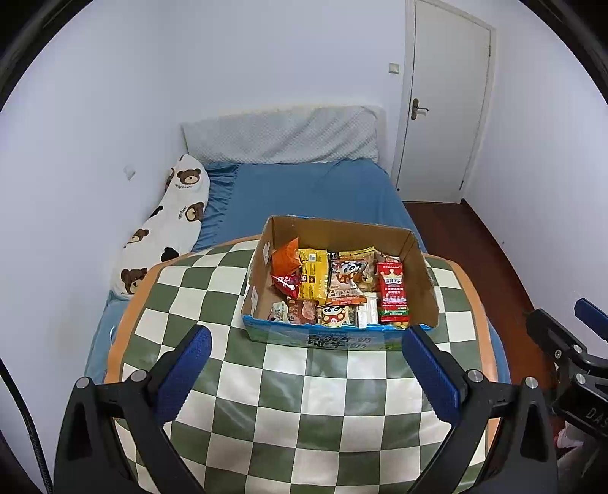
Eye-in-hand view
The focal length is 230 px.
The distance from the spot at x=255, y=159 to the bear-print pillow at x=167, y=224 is 0.879 m.
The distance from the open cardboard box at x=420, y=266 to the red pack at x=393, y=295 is 0.086 m.
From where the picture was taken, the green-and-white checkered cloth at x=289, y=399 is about 0.372 m away.
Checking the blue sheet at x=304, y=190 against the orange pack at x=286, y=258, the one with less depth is the orange pack.
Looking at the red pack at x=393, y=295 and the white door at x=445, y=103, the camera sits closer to the red pack.
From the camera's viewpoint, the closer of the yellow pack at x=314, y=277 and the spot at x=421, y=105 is the yellow pack at x=314, y=277.
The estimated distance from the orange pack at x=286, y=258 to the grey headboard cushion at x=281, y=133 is 1.411 m.
